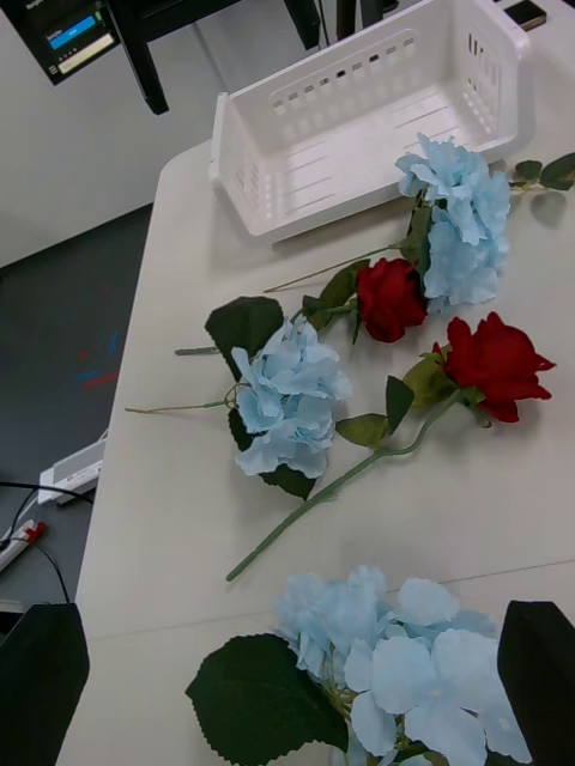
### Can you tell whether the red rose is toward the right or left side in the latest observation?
right

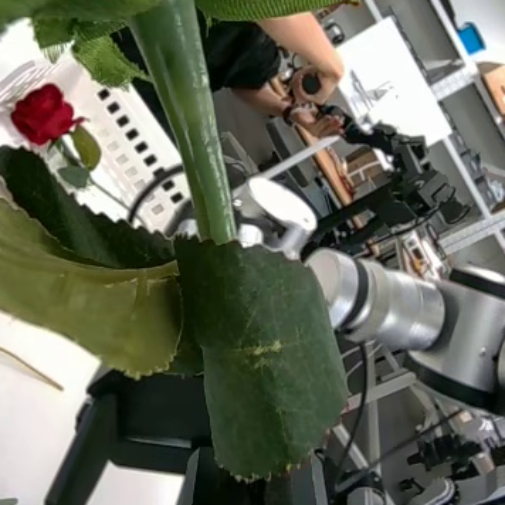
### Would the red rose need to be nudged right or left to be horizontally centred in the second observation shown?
right

